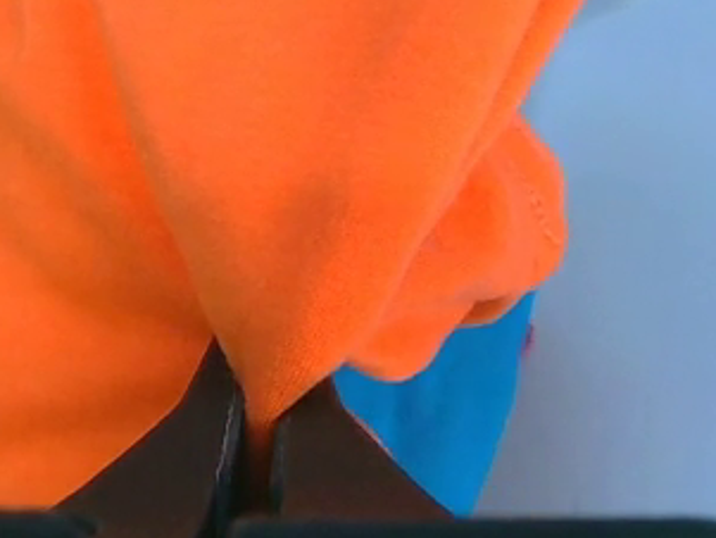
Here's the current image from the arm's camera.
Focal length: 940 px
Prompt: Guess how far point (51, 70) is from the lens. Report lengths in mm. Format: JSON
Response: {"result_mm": 167}

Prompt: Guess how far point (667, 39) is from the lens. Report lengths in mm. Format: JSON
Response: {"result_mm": 453}

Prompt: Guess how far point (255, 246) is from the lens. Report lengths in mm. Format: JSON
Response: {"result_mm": 121}

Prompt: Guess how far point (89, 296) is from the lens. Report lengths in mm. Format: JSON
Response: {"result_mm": 171}

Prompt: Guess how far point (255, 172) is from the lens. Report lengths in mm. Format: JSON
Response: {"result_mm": 126}

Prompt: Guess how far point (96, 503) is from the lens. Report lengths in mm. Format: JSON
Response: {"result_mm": 81}

